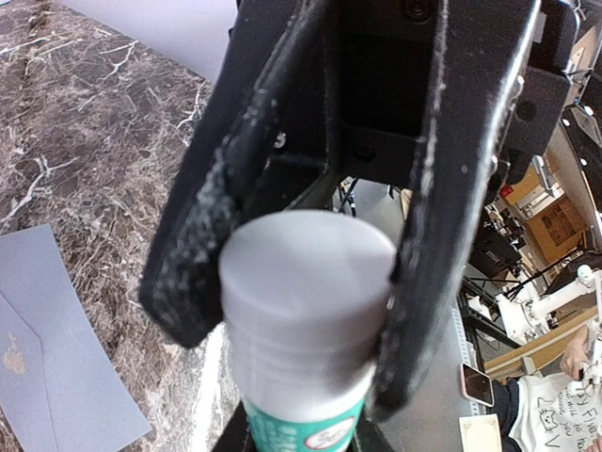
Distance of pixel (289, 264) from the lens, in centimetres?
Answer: Looks like 4.8 centimetres.
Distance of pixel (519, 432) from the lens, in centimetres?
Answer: Looks like 58.6 centimetres.
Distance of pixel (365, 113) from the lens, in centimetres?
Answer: Looks like 9.3 centimetres.
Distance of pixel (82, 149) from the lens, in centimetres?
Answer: Looks like 33.2 centimetres.
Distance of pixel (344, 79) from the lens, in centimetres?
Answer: Looks like 8.6 centimetres.
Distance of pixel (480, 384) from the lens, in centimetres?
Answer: Looks like 56.6 centimetres.
